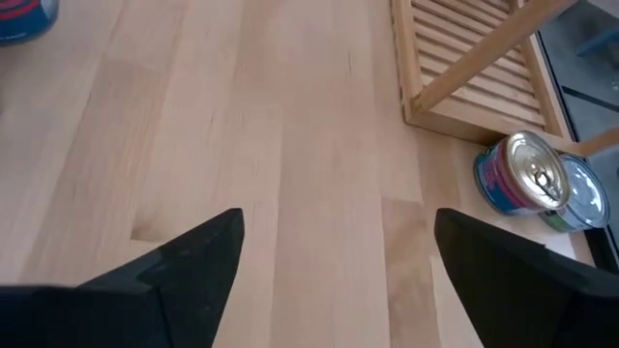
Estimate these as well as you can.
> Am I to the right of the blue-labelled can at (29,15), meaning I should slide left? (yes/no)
Yes.
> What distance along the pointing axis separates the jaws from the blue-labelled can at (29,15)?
Around 12.7 centimeters.
